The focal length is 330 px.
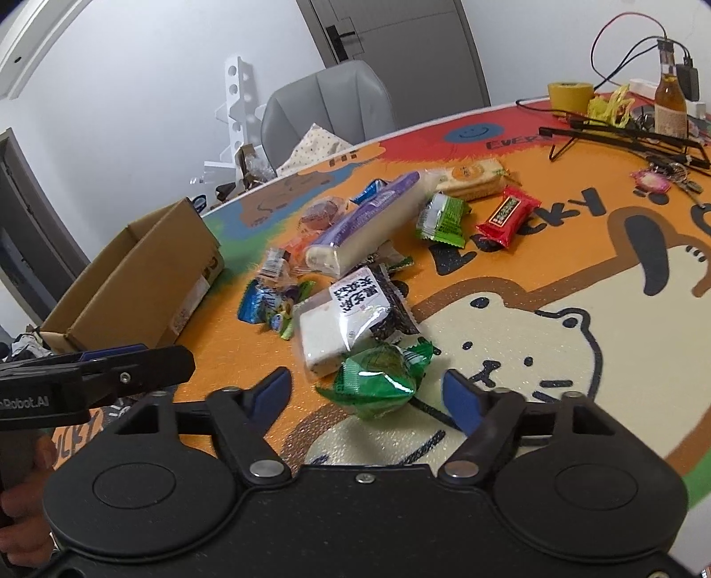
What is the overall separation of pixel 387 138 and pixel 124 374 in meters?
0.562

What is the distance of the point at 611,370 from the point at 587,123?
0.364m

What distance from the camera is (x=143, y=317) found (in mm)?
259

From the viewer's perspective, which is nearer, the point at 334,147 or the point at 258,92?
the point at 334,147

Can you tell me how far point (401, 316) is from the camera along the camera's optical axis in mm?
194

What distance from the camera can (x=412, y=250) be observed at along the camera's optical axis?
0.899 feet

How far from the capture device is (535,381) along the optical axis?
155mm

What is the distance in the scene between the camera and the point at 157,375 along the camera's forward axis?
0.393 ft

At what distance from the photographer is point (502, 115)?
1.562 feet

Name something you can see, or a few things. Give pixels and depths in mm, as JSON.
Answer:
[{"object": "long purple packet", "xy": [369, 218], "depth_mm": 236}, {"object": "white rice cake packet", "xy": [338, 329], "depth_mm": 202}, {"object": "green candy packet", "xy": [378, 378], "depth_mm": 147}, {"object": "red wrapper", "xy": [509, 216], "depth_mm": 234}]

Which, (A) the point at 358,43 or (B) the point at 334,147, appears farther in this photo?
(A) the point at 358,43

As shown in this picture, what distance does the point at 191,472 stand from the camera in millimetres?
50

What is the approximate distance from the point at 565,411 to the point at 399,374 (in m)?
0.083

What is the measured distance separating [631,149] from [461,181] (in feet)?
0.776

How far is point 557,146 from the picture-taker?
331 mm

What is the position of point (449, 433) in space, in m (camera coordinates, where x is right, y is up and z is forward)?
(0.042, -0.070, 0.153)

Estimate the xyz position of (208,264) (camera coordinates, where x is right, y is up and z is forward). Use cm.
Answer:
(-17.6, 3.2, 34.1)

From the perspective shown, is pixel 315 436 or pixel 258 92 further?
pixel 258 92
